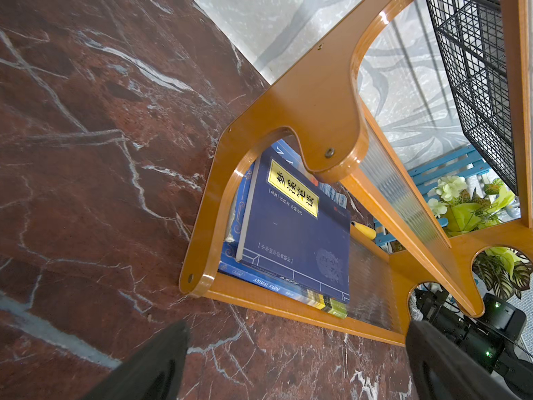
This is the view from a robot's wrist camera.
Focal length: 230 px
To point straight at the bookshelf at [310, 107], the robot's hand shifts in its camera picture up.
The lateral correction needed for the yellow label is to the left.
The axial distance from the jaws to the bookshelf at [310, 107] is one hundred fourteen millimetres.
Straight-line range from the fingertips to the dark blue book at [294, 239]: one hundred sixty-four millimetres.
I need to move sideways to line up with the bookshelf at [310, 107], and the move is ten millimetres to the right.
